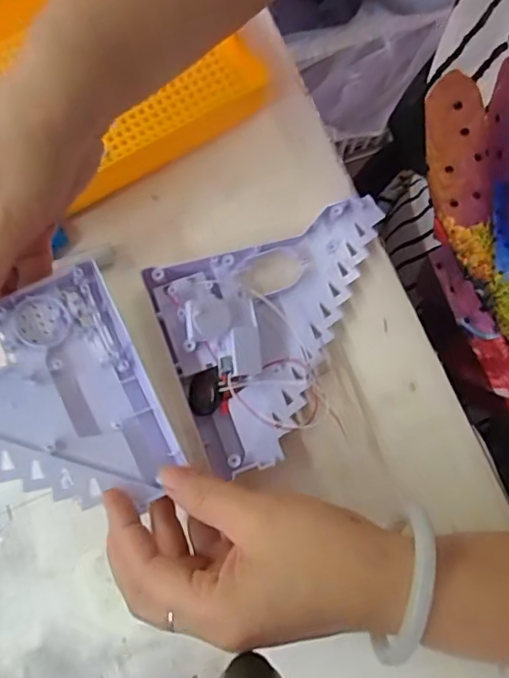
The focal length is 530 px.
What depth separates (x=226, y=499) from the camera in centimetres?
25.4

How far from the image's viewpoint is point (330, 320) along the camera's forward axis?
0.333 metres

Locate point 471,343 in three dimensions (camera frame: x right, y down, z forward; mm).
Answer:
(158, 2, 380)

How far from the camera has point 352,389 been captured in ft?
1.109

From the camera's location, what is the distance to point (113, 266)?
35.3 cm

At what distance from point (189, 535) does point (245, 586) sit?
0.078 meters

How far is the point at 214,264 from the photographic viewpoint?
0.334 m

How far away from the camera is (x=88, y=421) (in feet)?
0.951

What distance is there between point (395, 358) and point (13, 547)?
0.263 meters

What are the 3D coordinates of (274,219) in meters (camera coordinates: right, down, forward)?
(0.015, -0.083, 0.365)

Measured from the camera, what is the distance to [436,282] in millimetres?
395

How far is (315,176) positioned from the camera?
36.4cm

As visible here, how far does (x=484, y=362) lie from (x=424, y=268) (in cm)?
8.3

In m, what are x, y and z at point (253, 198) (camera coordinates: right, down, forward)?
(0.001, -0.098, 0.363)

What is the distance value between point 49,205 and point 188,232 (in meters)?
0.121

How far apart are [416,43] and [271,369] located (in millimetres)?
644

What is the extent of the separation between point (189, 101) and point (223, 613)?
31.3cm

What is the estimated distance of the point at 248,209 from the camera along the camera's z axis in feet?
1.190
